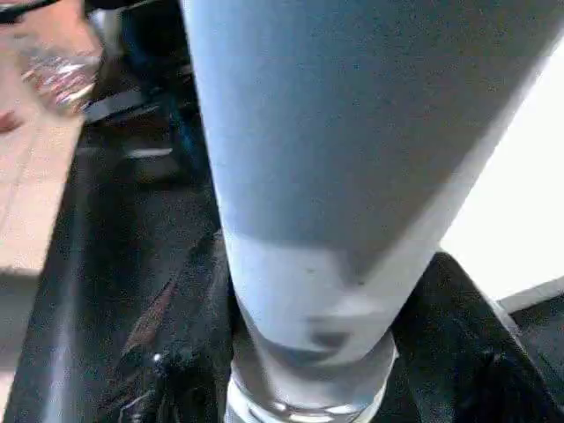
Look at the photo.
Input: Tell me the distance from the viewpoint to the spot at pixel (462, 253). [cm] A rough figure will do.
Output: 17 cm
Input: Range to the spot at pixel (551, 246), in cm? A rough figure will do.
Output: 17 cm
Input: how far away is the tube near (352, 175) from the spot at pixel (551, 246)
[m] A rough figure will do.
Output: 0.18 m
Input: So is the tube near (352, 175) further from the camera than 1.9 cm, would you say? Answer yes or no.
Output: yes
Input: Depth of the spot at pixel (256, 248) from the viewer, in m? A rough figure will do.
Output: 0.06 m
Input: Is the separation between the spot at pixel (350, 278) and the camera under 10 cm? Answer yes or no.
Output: yes
